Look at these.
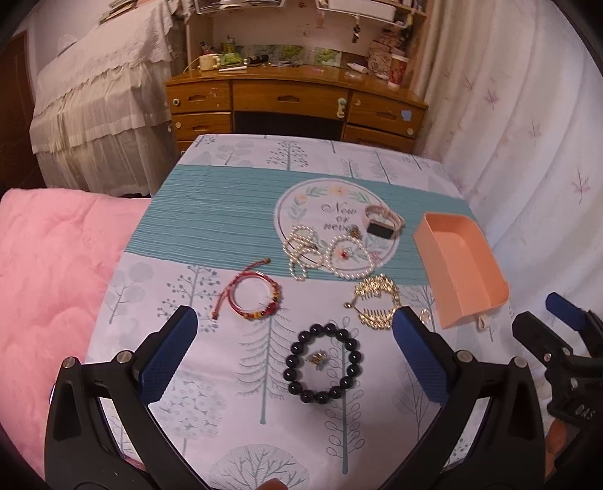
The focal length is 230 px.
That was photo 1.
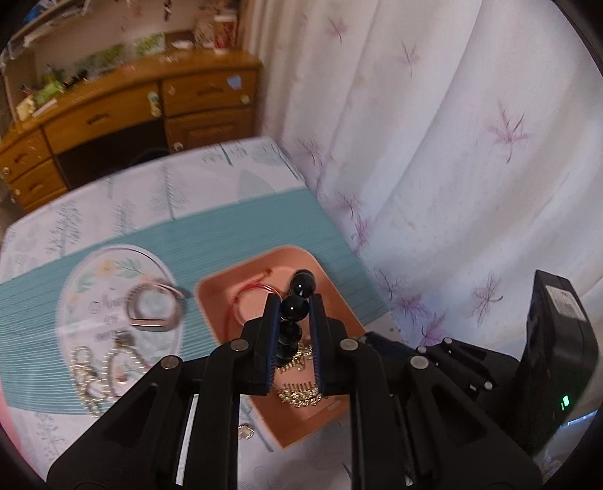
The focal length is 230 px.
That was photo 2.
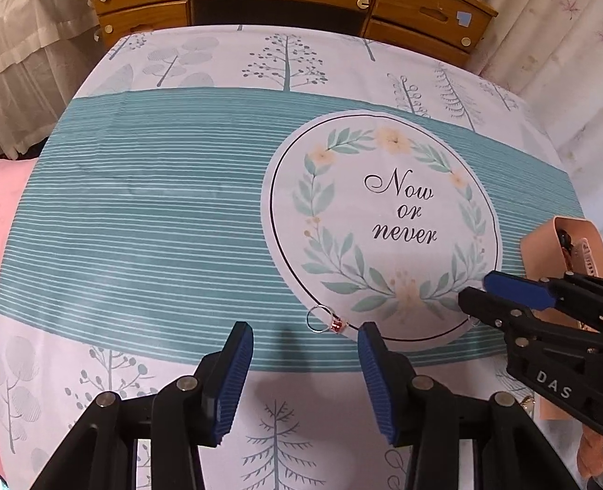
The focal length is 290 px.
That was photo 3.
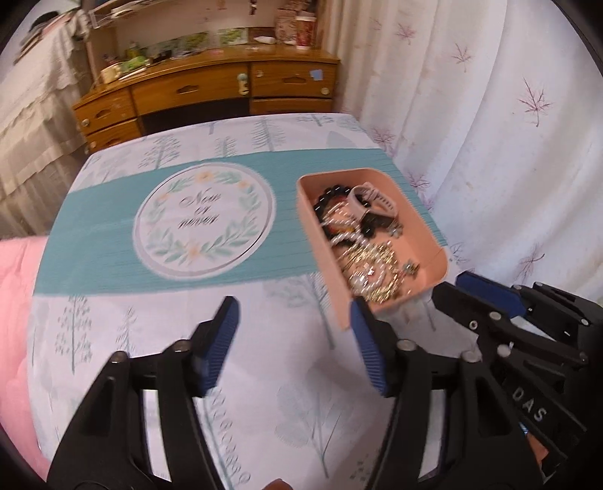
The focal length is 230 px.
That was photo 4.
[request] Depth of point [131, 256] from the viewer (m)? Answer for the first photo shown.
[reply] Somewhere near 0.291 metres.
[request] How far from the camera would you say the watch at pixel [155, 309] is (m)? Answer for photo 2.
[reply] About 0.224 metres from the camera.
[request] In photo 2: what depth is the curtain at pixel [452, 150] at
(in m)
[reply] It's about 0.234 metres away.
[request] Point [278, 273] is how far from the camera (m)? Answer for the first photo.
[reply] I'd say 0.298 metres.
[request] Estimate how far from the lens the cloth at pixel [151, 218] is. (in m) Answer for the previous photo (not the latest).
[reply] It's roughly 0.176 metres from the lens.
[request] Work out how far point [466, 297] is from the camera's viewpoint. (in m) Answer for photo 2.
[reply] Roughly 0.304 metres from the viewpoint.
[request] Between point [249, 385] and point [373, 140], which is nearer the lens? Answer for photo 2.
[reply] Point [249, 385] is nearer.
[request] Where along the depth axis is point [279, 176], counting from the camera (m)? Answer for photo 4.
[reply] 0.343 metres or so.
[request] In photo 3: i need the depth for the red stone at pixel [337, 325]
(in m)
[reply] It's roughly 0.167 metres from the lens.
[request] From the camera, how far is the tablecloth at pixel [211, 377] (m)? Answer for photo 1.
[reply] Close to 0.207 metres.
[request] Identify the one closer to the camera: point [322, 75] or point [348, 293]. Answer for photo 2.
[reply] Point [348, 293], it seems.
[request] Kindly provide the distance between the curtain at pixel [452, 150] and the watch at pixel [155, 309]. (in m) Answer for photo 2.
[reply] Around 0.415 metres, point to point.
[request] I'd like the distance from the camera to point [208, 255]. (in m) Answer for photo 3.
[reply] The depth is 0.173 metres.
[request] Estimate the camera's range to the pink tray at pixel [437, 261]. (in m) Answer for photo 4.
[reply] Depth: 0.230 metres.
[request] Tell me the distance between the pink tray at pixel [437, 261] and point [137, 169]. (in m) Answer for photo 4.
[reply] ~0.498 metres
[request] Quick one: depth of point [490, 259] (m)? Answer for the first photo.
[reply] Looks like 0.287 metres.
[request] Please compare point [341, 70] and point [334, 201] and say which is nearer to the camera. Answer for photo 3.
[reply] Point [334, 201], I think.
